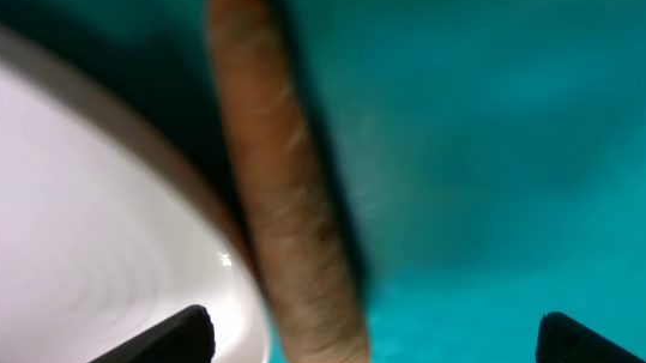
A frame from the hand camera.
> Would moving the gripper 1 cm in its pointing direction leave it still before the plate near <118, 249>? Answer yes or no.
yes
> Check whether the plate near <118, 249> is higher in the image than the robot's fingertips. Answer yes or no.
yes
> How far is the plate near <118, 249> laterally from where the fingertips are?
7.8 cm to the left
